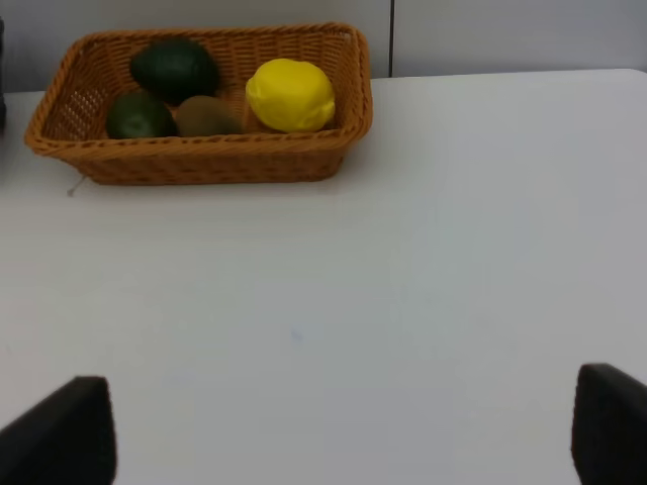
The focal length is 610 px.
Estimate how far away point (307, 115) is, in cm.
55.6
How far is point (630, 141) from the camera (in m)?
0.573
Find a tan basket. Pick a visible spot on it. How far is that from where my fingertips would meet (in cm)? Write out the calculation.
Where the fingertips would meet: pixel (344, 403), depth ≈ 12.0 cm
Tan basket: pixel (203, 161), depth ≈ 52.9 cm
Ahead = object depth − fingertip depth = 52.9 − 12.0 = 40.9 cm
Right of the fingertips ≈ -10.6 cm
Down from the fingertips ≈ -10.5 cm
Straight-line distance = √(ahead² + right² + down²) = √(40.9² + (-10.6)² + (-10.5)²) = 43.5 cm
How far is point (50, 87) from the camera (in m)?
0.563
